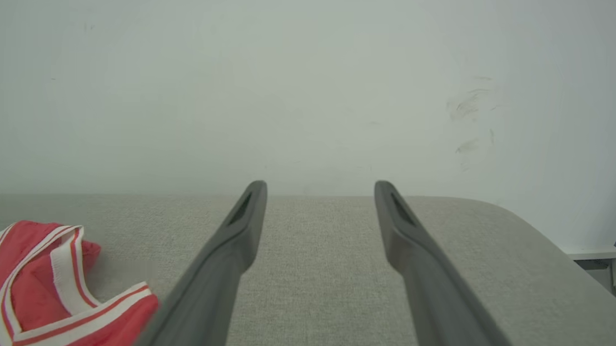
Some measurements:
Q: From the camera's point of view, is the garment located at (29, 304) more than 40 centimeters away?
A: no
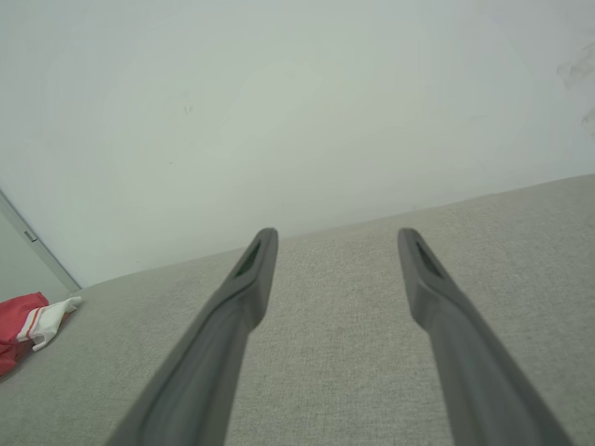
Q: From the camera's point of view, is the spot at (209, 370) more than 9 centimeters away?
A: no
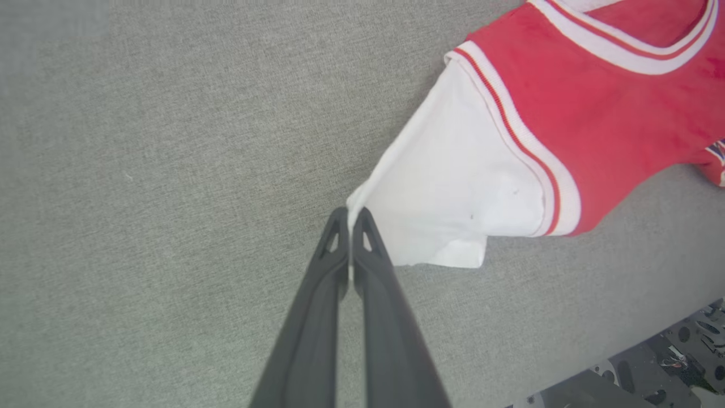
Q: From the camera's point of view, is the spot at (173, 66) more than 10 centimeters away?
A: yes
